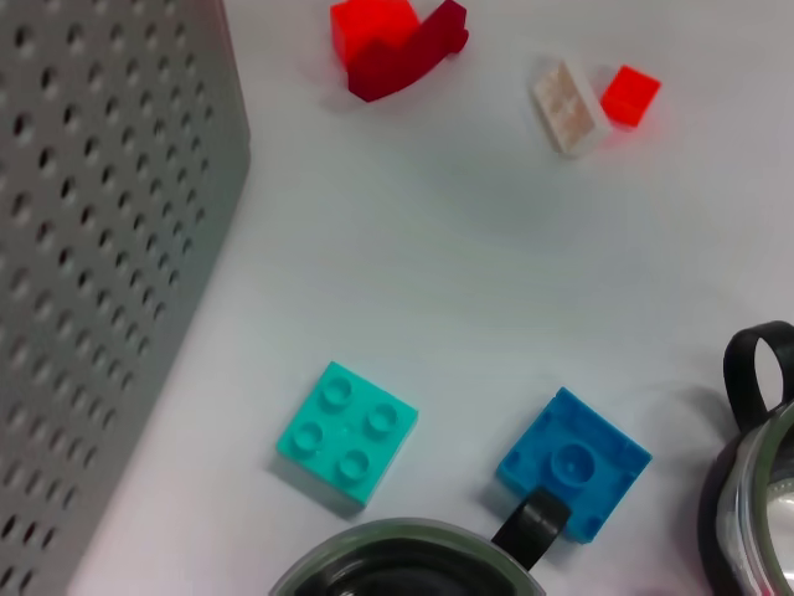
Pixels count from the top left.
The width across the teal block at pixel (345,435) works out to 3.0 cm.
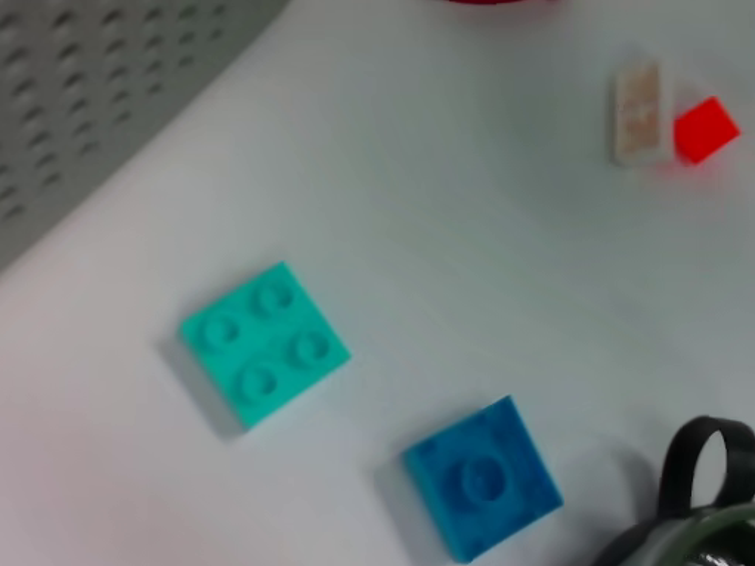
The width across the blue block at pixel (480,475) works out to 3.2 cm.
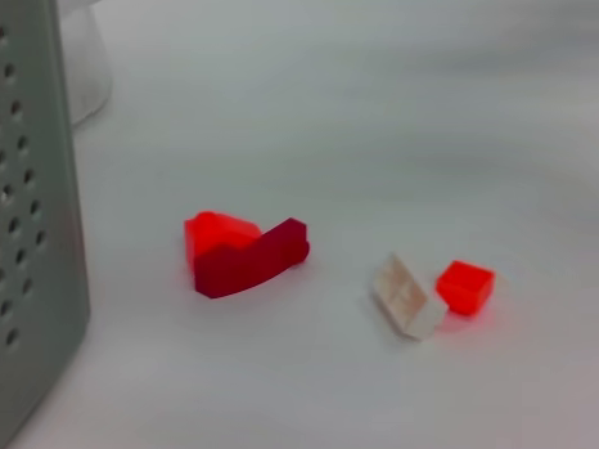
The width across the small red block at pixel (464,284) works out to 1.9 cm.
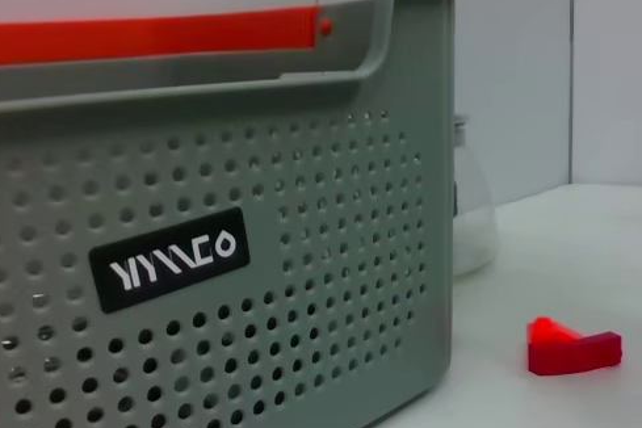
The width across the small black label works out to 2.1 cm.
